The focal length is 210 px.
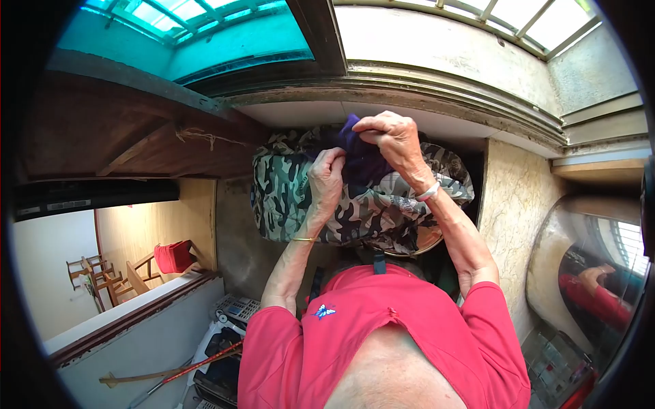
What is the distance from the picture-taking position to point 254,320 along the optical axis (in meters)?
0.30

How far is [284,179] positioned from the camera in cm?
49.4

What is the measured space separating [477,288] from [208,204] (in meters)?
1.72

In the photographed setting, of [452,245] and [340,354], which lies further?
[452,245]

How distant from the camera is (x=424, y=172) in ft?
0.95

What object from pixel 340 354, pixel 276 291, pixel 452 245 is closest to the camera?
pixel 340 354

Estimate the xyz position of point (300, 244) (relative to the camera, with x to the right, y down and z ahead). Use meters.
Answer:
(-0.067, 0.067, 0.386)

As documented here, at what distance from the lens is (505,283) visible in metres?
0.39

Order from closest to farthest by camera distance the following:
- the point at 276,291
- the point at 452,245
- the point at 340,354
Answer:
the point at 340,354 → the point at 452,245 → the point at 276,291

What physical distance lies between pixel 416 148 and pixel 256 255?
1.43 metres

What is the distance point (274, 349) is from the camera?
0.730ft

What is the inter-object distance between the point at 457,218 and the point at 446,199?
0.03 meters

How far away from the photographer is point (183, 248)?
1.36m

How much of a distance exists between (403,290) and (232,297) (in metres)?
1.59

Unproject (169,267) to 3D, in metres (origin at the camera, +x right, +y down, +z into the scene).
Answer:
(-1.336, 0.469, 1.246)

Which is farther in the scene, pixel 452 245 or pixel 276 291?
pixel 276 291

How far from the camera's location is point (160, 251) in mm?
1271

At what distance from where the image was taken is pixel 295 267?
1.258ft

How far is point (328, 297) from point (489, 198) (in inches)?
15.62

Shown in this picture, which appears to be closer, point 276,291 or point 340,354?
point 340,354

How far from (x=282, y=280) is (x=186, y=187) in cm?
160.4

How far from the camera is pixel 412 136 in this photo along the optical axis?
276mm

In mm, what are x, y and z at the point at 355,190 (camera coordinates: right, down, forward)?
(39, -37, 425)
